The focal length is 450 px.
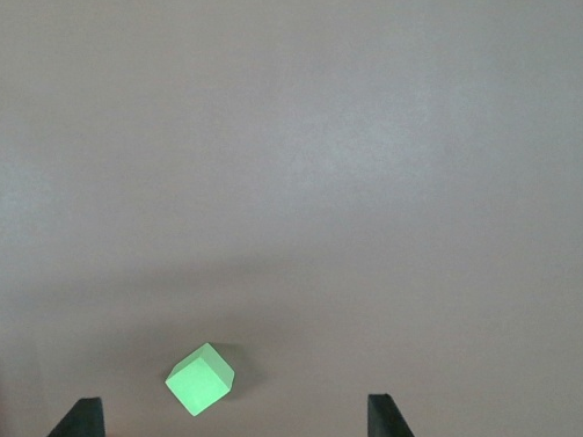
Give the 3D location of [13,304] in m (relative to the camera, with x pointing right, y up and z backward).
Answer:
(-0.394, -0.121, -0.605)

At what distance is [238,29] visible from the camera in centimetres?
59.0

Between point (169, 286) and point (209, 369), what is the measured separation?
0.127 m

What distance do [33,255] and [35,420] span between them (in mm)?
242

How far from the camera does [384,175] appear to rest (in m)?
0.601

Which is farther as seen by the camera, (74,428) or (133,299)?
(133,299)

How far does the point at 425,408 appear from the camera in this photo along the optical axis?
62.0 cm

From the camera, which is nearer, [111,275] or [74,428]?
[74,428]

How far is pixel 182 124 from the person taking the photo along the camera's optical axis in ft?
1.953

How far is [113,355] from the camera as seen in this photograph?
61.1 centimetres

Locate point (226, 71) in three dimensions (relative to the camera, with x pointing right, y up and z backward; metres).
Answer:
(-0.086, 0.192, -0.592)

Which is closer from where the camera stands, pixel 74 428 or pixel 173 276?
pixel 74 428

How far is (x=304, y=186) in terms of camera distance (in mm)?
601

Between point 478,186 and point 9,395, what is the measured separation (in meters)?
0.718

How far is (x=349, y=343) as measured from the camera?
61.3 centimetres

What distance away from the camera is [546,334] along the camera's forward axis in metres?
0.615

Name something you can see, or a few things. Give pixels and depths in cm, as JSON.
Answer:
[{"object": "green cube", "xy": [201, 379], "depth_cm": 55.2}]

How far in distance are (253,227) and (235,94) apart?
17.7cm
